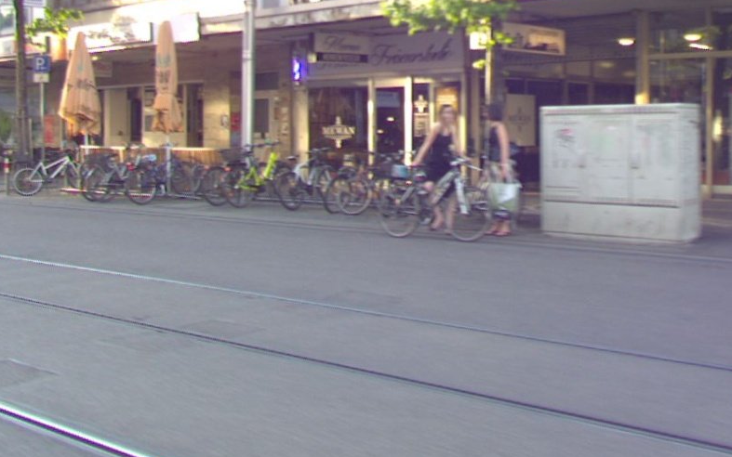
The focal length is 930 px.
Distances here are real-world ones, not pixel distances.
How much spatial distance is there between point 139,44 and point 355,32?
5512 millimetres

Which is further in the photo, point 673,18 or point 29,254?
point 673,18

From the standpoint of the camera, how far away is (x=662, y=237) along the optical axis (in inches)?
423

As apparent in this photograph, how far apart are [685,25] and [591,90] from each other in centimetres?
684

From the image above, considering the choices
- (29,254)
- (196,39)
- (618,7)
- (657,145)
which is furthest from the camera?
(196,39)

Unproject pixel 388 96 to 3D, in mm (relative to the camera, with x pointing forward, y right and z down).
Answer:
(24364, 613, -3376)

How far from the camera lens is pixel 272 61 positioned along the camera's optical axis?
2277cm

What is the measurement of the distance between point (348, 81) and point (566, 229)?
10506mm

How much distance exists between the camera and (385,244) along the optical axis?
11973mm

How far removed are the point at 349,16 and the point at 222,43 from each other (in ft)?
18.2

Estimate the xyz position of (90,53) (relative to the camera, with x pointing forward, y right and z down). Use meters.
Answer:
(23.41, -6.64, -4.20)

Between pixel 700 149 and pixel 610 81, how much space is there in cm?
1245

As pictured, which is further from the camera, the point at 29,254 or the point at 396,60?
the point at 396,60

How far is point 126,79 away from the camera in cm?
2734

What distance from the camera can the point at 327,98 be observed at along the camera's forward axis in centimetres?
2253

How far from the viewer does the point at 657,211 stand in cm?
1077

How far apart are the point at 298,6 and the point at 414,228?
37.4 ft

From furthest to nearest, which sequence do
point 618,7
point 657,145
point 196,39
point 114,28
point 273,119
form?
1. point 114,28
2. point 273,119
3. point 196,39
4. point 618,7
5. point 657,145

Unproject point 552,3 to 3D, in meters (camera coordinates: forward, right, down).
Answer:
(14.96, 3.11, -3.64)

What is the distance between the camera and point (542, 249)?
35.4 feet

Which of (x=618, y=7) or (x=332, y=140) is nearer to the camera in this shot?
(x=618, y=7)

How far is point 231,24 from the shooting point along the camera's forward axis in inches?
773

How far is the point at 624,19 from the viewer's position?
55.9ft
